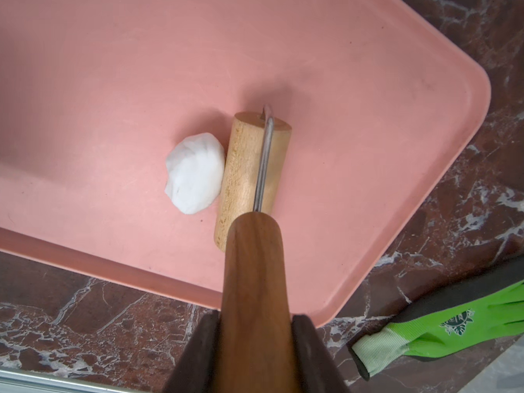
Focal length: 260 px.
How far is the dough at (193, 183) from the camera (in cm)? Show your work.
Real span ≈ 5.4 cm
Edge pixels: (193, 213), (195, 135)
Span in the image = √((195 − 193)² + (213 − 135)²) = 78 px
Distance from the camera = focal length × real span / span in the image = 260 × 5.4 / 78 = 18.0 cm
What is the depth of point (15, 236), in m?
0.205
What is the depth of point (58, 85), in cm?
17.0
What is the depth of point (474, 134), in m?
0.227
